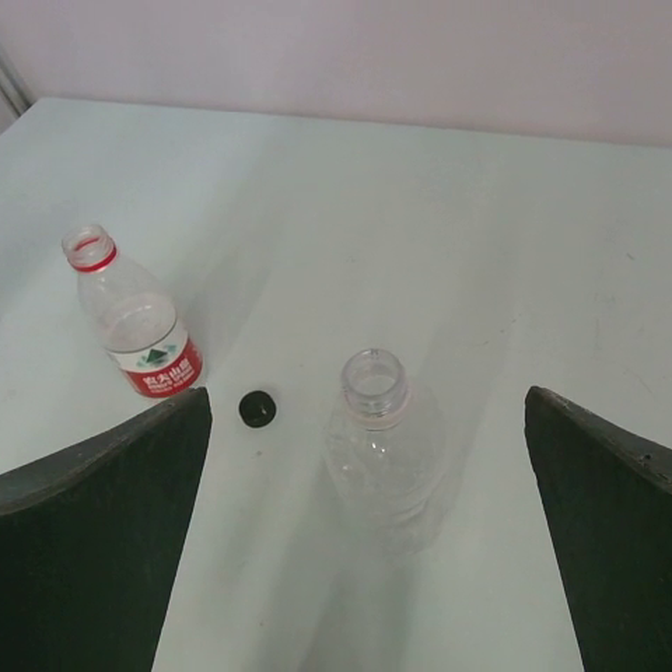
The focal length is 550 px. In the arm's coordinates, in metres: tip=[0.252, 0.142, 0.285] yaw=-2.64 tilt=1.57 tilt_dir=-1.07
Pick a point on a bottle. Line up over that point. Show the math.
Bottle: at (130, 311)
Where the gripper would land: (425, 619)
Gap right in the picture: about -0.191 m
Gap up in the picture: about 0.182 m
Picture right, in the arm's axes = (cos(yaw), sin(yaw)) = (cos(-2.64), sin(-2.64)) = (-0.877, -0.481)
Picture up, in the arm's axes = (-sin(yaw), cos(yaw)) = (0.481, -0.877)
Move = gap right * picture right + gap up * picture up = -0.191 * (-0.877, -0.481) + 0.182 * (0.481, -0.877) = (0.255, -0.068) m
New position = tip + move = (0.252, 0.142) + (0.255, -0.068) = (0.507, 0.074) m
Distance to move = sqrt(0.255^2 + (-0.068)^2) = 0.264 m
Lined up before the move (within 0.02 m)? 0.264 >= 0.02, so no
